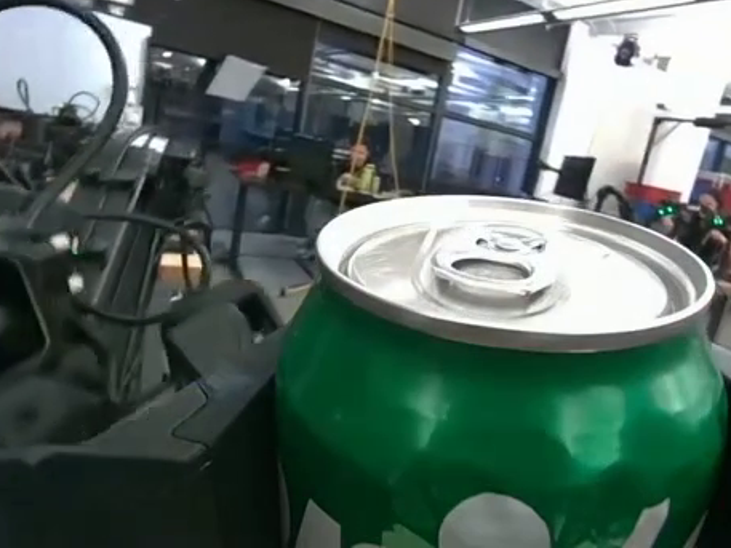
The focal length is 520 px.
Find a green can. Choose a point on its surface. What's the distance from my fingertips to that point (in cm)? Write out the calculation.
Where the fingertips would meet: pixel (490, 342), depth ≈ 10.9 cm
Green can: pixel (501, 403), depth ≈ 5.6 cm
Ahead = object depth - fingertip depth = 5.6 - 10.9 = -5.3 cm
Right of the fingertips ≈ -0.4 cm
Down from the fingertips ≈ -0.2 cm
Distance = sqrt(ahead^2 + right^2 + down^2) = sqrt((-5.3)^2 + (-0.4)^2 + (-0.2)^2) = 5.3 cm
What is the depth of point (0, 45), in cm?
273.0
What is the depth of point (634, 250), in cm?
8.4
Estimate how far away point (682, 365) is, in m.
0.062
